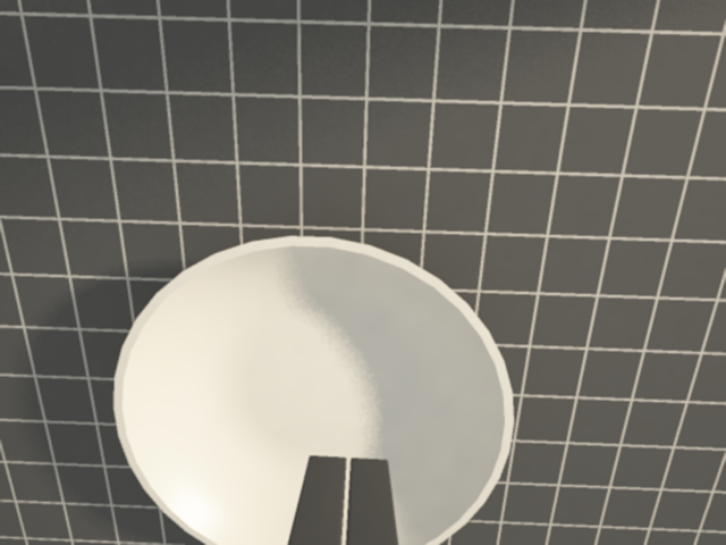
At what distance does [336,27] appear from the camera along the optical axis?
14.6cm

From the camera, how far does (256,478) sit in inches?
7.58

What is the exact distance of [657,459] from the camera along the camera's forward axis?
7.67 inches

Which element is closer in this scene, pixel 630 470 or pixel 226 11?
pixel 226 11

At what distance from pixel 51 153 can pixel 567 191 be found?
7.00 inches

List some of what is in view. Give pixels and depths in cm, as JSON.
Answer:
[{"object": "bowl", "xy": [310, 384], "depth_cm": 18.3}]

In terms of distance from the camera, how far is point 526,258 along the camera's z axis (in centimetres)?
16.8

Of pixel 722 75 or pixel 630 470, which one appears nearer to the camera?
pixel 722 75

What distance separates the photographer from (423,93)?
15.1cm

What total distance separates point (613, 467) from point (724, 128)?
0.137 m

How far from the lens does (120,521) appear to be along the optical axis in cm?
21.3

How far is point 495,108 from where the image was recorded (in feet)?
0.500

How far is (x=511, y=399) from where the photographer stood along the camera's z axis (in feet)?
0.511

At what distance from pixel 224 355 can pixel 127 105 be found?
9.4cm

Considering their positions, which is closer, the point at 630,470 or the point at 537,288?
the point at 537,288

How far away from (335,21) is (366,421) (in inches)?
5.70

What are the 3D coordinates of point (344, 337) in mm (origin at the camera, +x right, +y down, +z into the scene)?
(-7, 25, 176)

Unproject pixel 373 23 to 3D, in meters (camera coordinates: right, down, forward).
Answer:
(0.003, -0.077, 0.145)
